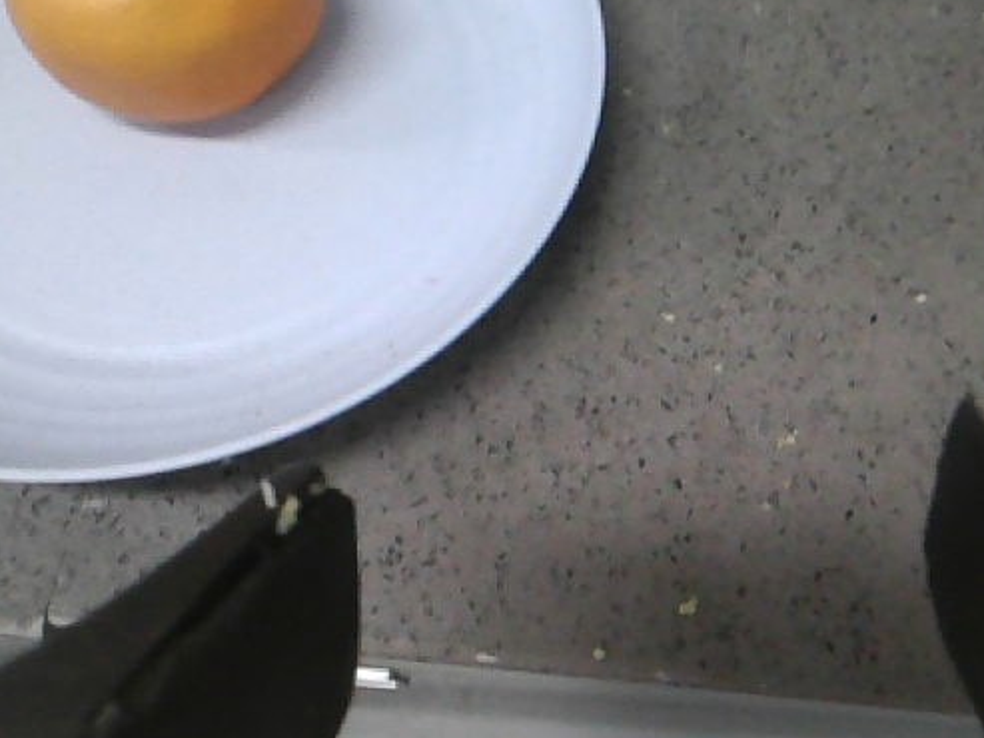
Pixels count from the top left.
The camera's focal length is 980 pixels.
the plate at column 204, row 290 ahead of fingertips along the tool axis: 13.3 cm.
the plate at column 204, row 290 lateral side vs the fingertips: Left.
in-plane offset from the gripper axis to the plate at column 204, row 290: 10.8 cm left, 2.5 cm down.
